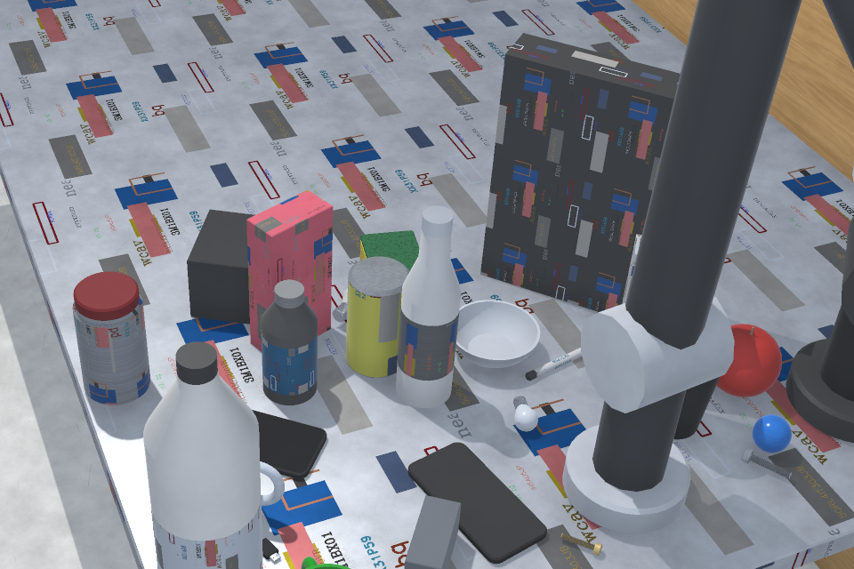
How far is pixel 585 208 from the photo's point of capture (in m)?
1.41

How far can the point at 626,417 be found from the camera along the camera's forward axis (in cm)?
117.3

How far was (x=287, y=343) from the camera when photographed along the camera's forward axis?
1.28 m

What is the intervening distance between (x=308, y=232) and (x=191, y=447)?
1.378 ft

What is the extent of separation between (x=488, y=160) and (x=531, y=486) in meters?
0.59

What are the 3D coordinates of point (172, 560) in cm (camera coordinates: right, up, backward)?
(-20.5, -22.2, -102.0)

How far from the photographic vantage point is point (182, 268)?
4.938 ft

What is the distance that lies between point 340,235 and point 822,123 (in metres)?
0.71

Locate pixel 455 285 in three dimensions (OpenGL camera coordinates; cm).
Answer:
(2.9, -0.1, -126.9)

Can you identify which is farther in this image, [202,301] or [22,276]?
[22,276]

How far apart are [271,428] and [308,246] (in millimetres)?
192

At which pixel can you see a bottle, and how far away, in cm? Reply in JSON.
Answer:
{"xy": [289, 346], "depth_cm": 128.6}

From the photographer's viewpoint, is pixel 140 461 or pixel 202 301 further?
pixel 202 301

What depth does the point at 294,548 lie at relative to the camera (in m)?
1.19

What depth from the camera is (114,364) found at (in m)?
1.28

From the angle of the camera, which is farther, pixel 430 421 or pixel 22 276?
pixel 22 276

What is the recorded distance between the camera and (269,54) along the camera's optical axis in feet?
6.30

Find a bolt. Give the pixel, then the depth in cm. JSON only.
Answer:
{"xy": [584, 543], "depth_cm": 120.6}

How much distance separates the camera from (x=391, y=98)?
6.045ft
